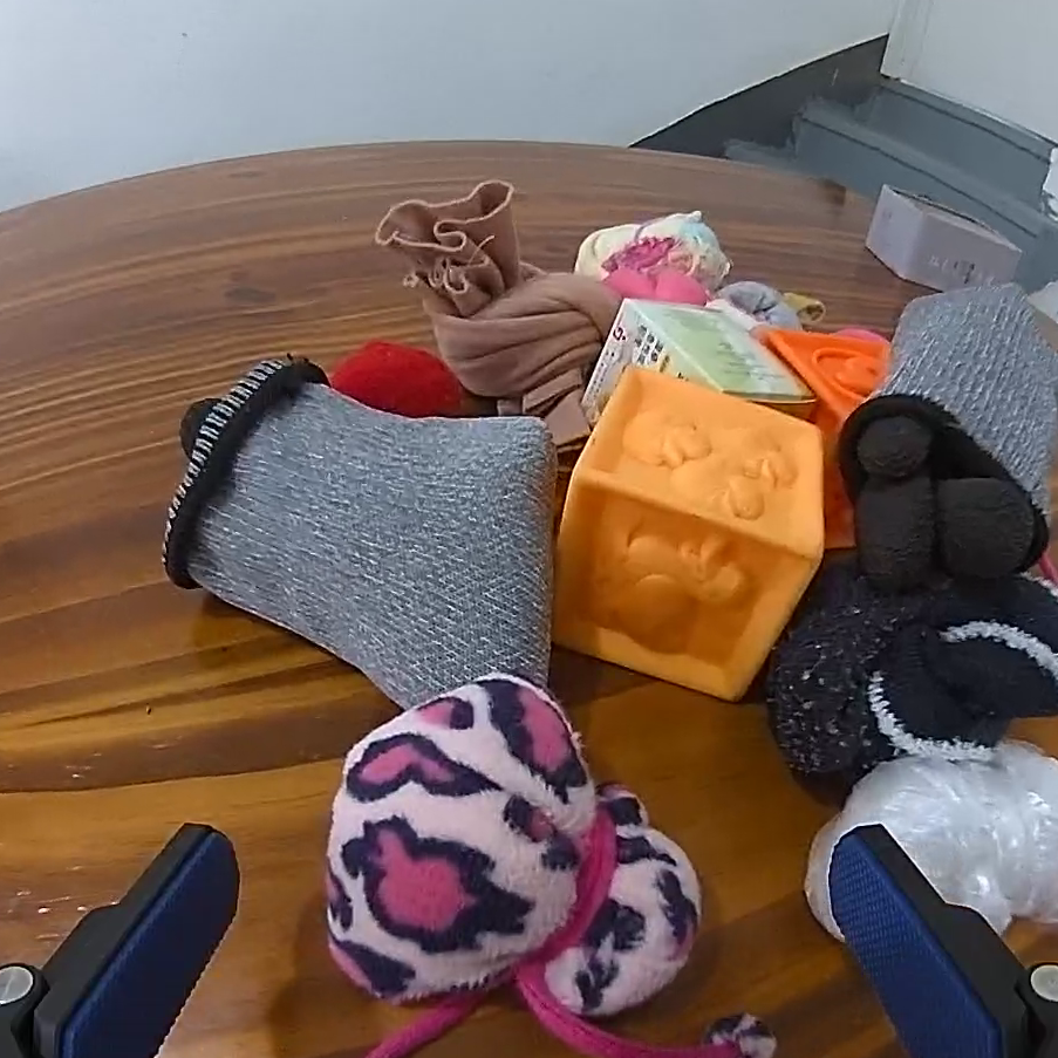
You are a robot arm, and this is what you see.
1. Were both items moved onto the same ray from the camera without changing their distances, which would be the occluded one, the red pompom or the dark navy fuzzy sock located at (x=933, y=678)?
The red pompom.
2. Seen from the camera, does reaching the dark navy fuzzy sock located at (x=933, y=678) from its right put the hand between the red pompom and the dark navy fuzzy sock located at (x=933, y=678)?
No.
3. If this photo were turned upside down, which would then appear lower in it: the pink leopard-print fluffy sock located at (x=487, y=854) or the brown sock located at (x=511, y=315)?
The brown sock.
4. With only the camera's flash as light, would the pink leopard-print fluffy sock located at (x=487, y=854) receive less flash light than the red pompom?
No.
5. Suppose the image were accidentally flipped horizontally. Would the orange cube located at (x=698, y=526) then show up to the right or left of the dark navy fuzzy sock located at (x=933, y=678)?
Right.
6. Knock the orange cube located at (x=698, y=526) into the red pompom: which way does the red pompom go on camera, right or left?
Left.
